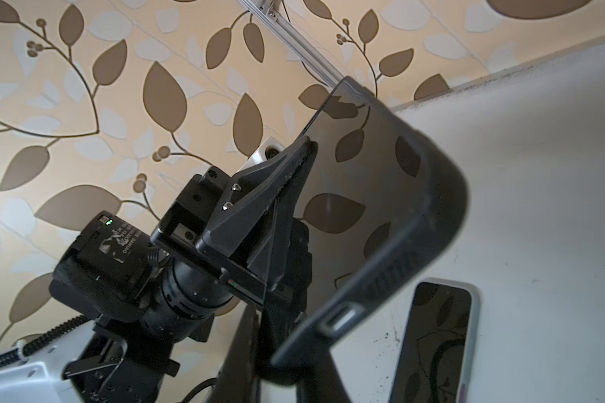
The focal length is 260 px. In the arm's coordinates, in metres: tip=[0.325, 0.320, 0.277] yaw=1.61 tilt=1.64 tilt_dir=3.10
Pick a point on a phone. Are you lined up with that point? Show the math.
Phone: at (432, 377)
Spot straight below the gripper: below the image
Offset right in the image ≈ -0.053 m
Offset up in the image ≈ 0.113 m
Image right, in the arm's axes = (cos(yaw), sin(yaw)) = (cos(1.61), sin(1.61)) = (-0.039, 0.999)
Image up, in the arm's axes = (-sin(yaw), cos(yaw)) = (-0.999, -0.039)
Move = offset right × image right + offset up × image up = -0.053 × (-0.039, 0.999) + 0.113 × (-0.999, -0.039) = (-0.111, -0.057) m
Target = tip + move = (0.325, 0.320) + (-0.111, -0.057) = (0.214, 0.263) m
Distance to move = √((-0.111)² + (-0.057)²) = 0.125 m
Lined up (within 0.02 m)? 0.125 ≥ 0.02, so no
